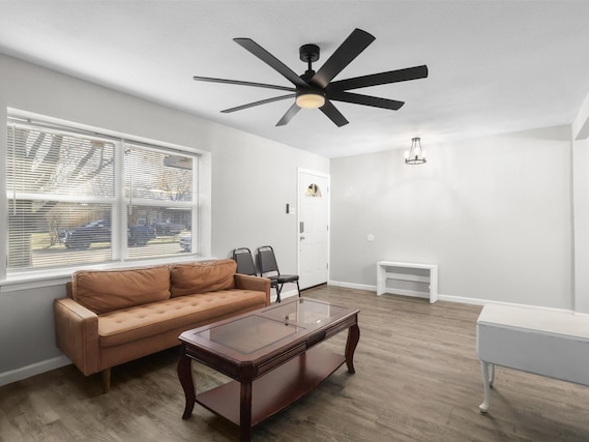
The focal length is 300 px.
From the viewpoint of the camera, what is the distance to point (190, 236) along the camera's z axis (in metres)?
4.04

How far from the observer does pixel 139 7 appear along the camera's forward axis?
191 cm

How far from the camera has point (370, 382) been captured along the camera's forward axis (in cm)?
240

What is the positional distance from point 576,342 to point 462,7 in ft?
6.76

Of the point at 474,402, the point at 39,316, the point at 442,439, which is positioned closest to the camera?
the point at 442,439

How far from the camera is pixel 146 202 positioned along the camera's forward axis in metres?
3.54

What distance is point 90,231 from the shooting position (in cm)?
315

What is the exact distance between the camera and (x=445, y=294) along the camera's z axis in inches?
187

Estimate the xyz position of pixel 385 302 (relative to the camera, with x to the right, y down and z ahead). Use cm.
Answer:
(143, 128, 470)

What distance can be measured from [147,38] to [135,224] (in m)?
1.96

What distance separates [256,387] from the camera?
2154mm

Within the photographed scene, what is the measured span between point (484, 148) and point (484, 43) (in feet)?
8.85

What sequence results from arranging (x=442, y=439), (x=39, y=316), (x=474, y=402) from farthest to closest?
(x=39, y=316) → (x=474, y=402) → (x=442, y=439)

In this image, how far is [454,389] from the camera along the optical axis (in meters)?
2.27

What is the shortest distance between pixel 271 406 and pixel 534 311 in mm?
1899

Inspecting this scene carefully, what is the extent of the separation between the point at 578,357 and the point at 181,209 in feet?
12.8

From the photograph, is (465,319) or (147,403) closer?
(147,403)

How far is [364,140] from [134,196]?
10.8 feet

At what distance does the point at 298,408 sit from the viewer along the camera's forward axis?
2090 millimetres

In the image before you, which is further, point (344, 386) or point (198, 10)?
point (344, 386)

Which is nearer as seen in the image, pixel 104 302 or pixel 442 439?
pixel 442 439

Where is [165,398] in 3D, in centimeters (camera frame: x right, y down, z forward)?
(-94, 129, 226)

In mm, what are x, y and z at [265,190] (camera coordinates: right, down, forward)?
(-440, -466, 4747)
